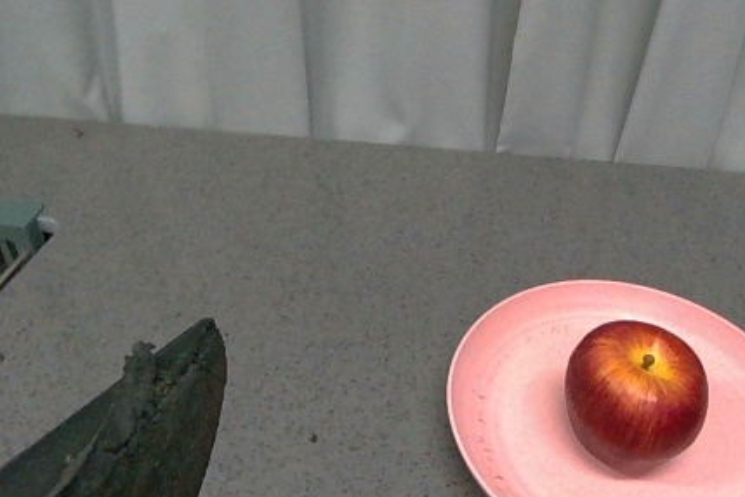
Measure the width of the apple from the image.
79mm

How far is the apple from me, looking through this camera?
373mm

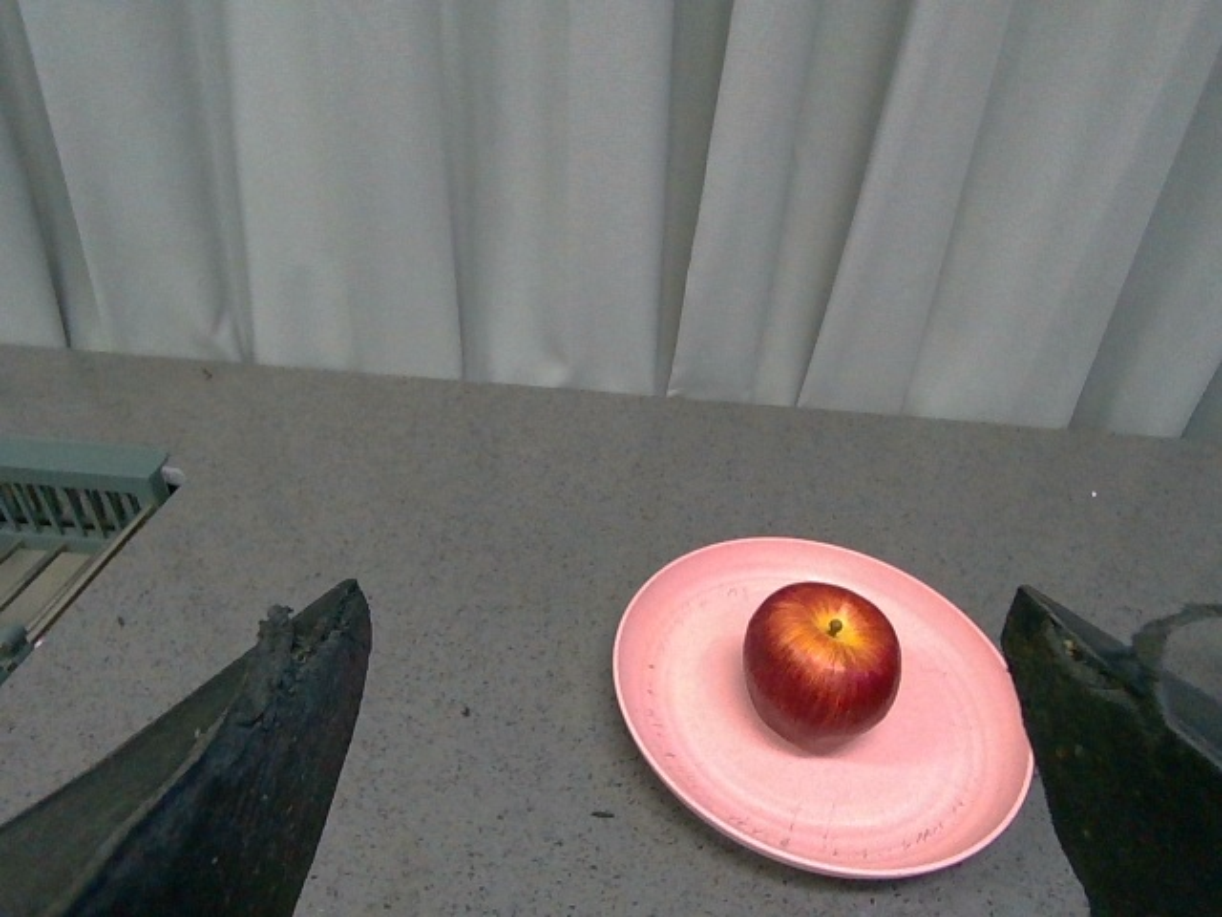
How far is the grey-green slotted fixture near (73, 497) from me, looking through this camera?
583mm

